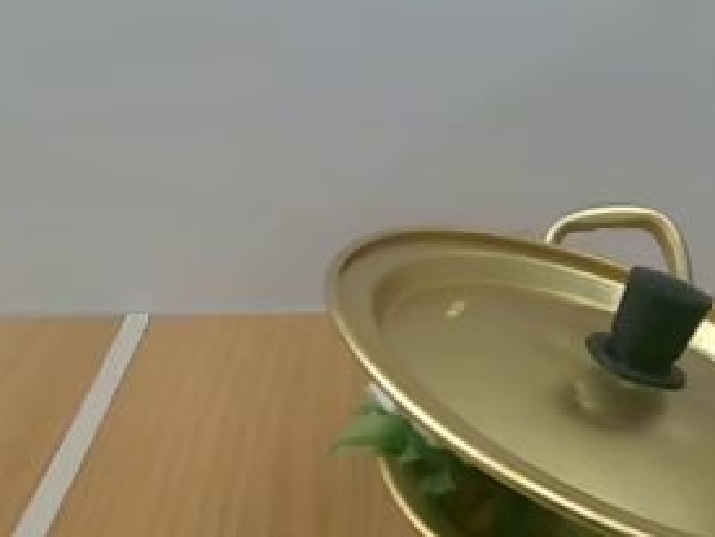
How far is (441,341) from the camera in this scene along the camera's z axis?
0.259m

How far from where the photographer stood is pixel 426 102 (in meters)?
0.444

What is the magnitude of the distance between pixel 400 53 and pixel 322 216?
0.083 metres

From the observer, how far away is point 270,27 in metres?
0.434

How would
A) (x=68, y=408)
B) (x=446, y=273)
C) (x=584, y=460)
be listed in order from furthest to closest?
(x=68, y=408)
(x=446, y=273)
(x=584, y=460)

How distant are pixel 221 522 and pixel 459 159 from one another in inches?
7.70

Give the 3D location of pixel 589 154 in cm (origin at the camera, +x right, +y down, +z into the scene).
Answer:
(10.2, -5.0, 44.9)

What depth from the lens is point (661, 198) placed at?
17.96 inches

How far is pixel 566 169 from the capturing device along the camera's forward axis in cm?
45.4

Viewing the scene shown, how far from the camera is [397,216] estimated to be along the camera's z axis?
47.0 cm

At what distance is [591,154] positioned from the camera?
449 mm

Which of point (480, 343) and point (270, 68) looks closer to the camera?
point (480, 343)

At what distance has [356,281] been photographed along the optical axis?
0.269 meters

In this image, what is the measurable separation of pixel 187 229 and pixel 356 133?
93 millimetres

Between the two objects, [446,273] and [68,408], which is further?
[68,408]

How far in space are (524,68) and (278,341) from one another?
16.4 centimetres

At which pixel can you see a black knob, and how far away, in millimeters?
(651, 325), 253 millimeters

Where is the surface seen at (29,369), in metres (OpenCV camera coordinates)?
(-0.149, 0.046, 0.458)
